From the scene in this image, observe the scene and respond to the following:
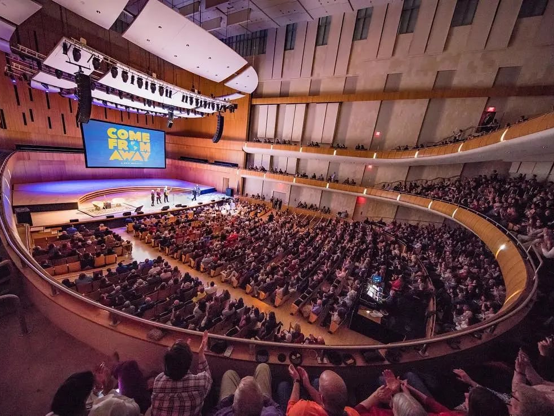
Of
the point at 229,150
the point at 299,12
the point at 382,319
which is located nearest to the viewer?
the point at 382,319

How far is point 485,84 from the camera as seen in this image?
11.3 meters

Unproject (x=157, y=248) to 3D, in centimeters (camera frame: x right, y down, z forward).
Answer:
(-512, 178, 958)

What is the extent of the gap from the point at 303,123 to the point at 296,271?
13732mm

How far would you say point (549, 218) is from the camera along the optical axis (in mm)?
5027

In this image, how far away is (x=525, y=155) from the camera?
7.92m

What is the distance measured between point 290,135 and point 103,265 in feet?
50.5

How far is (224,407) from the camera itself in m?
1.65

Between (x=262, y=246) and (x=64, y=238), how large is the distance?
23.9ft

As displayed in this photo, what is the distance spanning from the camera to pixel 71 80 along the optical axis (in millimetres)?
10998

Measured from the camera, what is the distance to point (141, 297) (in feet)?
17.1

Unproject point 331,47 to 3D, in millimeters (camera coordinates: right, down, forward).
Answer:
(4158, -11936, 15710)

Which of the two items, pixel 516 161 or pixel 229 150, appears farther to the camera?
pixel 229 150

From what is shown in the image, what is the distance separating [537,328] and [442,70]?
15.3 meters

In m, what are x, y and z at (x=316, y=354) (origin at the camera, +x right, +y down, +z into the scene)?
(0.47, 1.70, 2.46)

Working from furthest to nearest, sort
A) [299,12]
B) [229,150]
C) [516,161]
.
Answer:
[229,150] → [299,12] → [516,161]

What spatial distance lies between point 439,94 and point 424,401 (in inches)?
635

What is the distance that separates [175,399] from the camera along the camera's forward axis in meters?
1.57

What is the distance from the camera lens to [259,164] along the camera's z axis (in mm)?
20618

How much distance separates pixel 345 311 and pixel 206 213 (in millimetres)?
10655

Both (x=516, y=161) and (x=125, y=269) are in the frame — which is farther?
(x=516, y=161)

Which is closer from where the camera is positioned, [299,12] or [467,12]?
[467,12]

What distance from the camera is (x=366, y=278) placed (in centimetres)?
762
